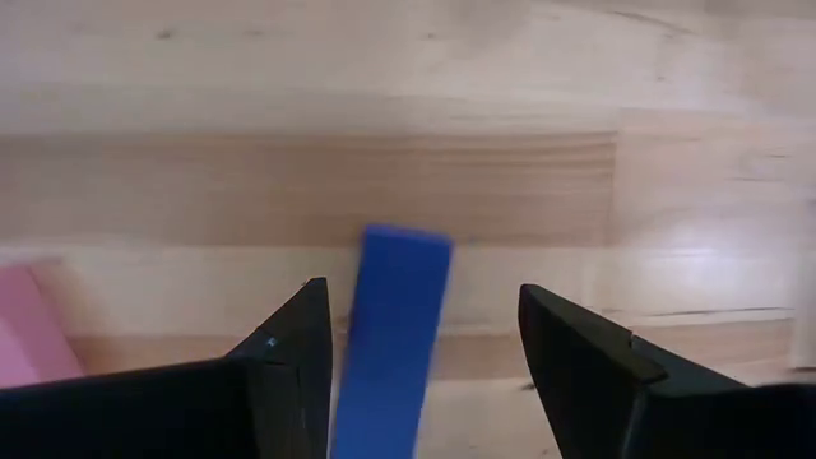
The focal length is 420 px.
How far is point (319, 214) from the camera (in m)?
0.122
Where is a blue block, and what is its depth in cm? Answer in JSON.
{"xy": [392, 334], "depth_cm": 12.3}
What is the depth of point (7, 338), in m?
0.106
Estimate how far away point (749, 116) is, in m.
0.132
